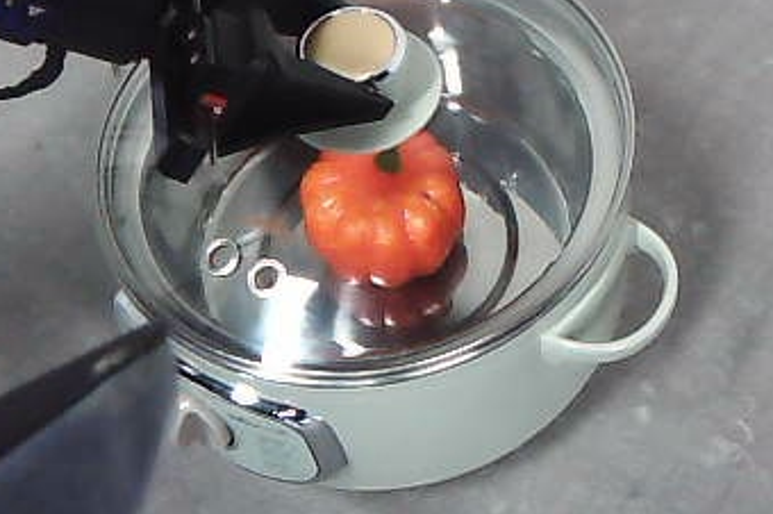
For a loop over y counting down from height-1 in top-left-origin pixel coordinates, which is reached first, the lid at (476, 98) or the pumpkin at (385, 208)?

the pumpkin

Relative to the pumpkin at (385, 208), does the gripper go toward or away from it when sliding slightly left in the camera's view?

toward

